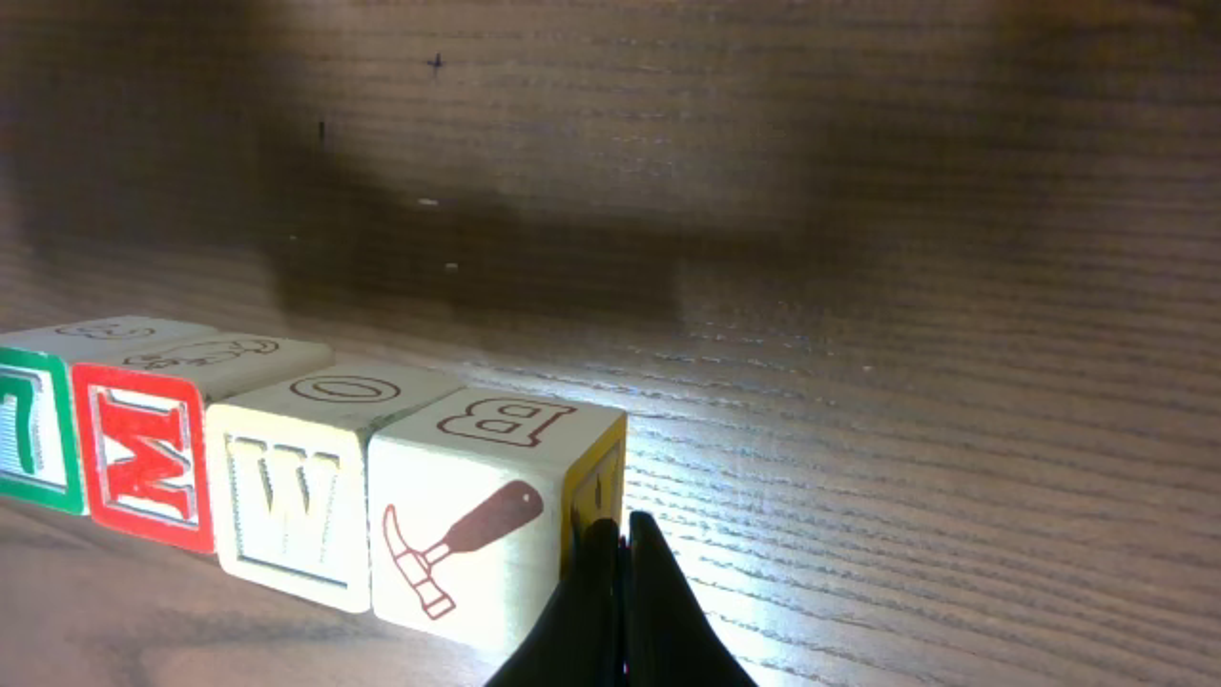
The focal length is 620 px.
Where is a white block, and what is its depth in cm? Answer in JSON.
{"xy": [290, 430], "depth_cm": 9.3}
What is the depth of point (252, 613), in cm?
19.6
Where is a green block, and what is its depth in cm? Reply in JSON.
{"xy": [41, 457], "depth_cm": 11.7}
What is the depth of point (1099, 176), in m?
0.127
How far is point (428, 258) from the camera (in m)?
0.165
